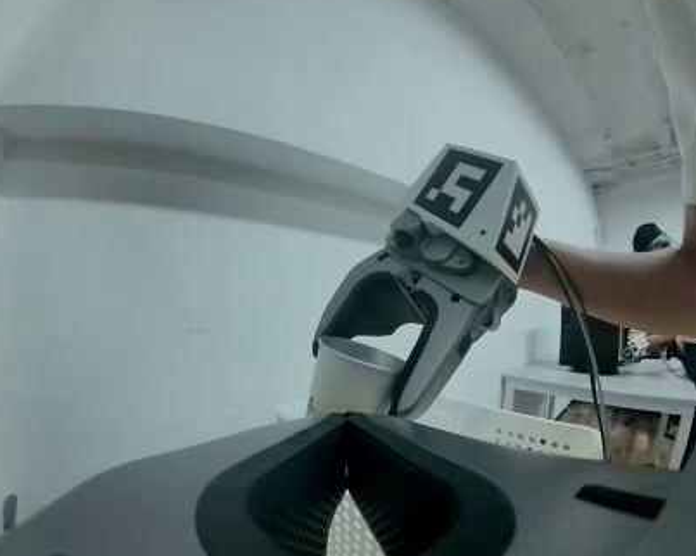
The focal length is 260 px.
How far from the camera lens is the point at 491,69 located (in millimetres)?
1193

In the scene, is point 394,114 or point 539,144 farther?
point 539,144

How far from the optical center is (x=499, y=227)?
5.49 inches

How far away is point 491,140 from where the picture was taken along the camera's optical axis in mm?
1037

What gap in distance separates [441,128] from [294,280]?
2.408ft

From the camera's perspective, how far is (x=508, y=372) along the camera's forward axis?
1259 millimetres

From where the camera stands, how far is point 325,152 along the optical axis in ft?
1.885

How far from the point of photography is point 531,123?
142.8 centimetres

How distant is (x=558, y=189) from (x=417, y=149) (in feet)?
5.332

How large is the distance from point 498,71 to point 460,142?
100.5cm

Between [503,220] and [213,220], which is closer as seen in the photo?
[503,220]

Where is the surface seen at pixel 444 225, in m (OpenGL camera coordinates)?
(0.064, 0.035, -0.165)

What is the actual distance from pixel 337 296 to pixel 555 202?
1996 mm

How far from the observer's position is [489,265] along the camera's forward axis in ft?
0.534

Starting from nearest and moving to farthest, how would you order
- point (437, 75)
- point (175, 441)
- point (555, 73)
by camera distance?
1. point (175, 441)
2. point (437, 75)
3. point (555, 73)

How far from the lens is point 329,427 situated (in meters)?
0.096

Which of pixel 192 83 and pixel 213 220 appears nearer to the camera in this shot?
pixel 192 83

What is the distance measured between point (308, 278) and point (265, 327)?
0.170 m

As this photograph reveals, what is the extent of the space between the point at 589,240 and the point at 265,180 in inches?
122.32

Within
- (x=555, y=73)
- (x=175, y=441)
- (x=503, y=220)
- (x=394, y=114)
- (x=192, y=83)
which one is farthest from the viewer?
(x=555, y=73)

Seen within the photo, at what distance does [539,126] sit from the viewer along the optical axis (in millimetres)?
1537

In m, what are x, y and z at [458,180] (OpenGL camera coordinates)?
(0.076, 0.067, -0.165)

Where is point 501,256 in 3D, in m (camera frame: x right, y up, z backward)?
(0.095, 0.014, -0.147)
